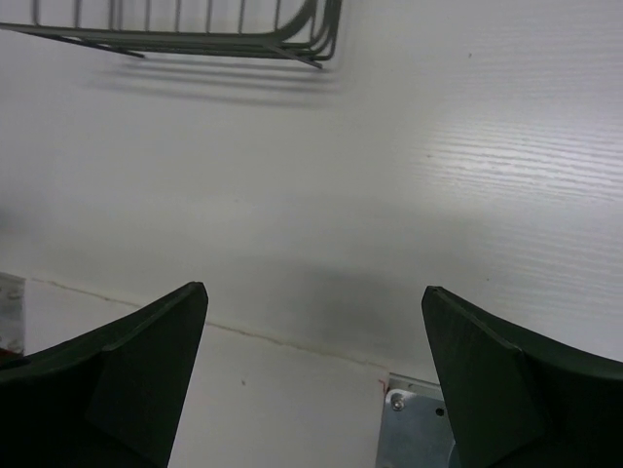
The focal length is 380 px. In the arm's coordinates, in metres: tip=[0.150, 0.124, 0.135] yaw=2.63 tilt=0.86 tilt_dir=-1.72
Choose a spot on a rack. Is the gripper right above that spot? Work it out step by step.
Rack: at (76, 34)
Going straight down, the gripper lands at: (387, 254)
Offset right in the image ≈ -0.182 m
Offset up in the image ≈ 0.147 m
Image right, in the arm's axes = (cos(yaw), sin(yaw)) = (cos(2.63), sin(2.63)) = (-0.872, 0.490)
Image up, in the arm's axes = (-sin(yaw), cos(yaw)) = (-0.490, -0.872)
Move = offset right × image right + offset up × image up = -0.182 × (-0.872, 0.490) + 0.147 × (-0.490, -0.872) = (0.087, -0.217) m
New position = tip + move = (0.150, 0.124) + (0.087, -0.217) = (0.237, -0.093) m
Length of the move = √(0.087² + (-0.217)²) = 0.234 m
Lined up (within 0.02 m)? 0.234 ≥ 0.02, so no
